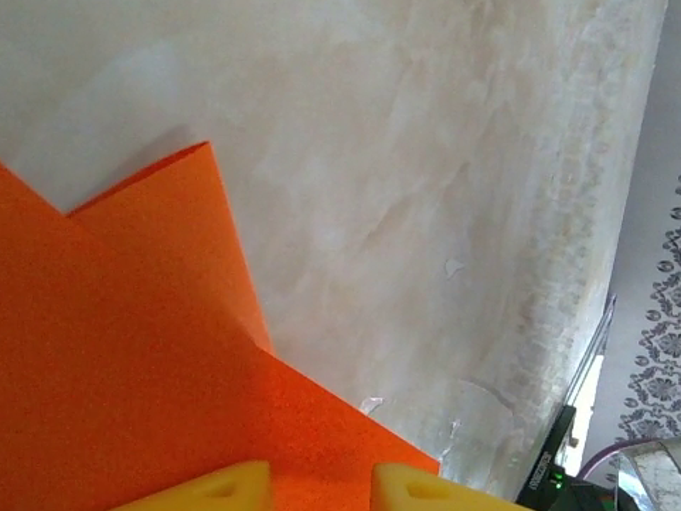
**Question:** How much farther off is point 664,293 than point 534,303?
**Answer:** Roughly 342mm farther from the camera.

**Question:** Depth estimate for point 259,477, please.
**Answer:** The camera is 82mm from point 259,477.

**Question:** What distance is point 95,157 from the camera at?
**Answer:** 62mm or so.

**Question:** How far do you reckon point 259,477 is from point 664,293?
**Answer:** It's about 654mm.

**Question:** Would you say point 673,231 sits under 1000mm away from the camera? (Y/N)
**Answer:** Y

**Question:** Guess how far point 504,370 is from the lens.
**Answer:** Depth: 256mm.

